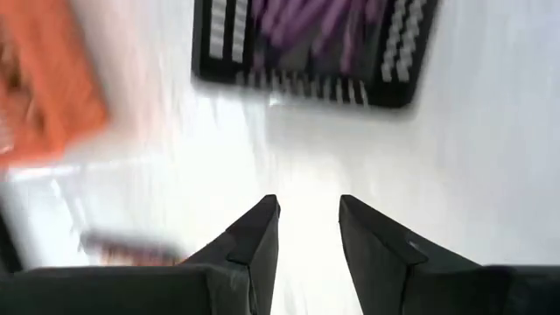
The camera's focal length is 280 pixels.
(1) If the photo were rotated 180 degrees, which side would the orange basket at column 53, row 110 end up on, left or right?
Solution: Right
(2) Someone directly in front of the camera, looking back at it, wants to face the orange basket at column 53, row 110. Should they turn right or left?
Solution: Right
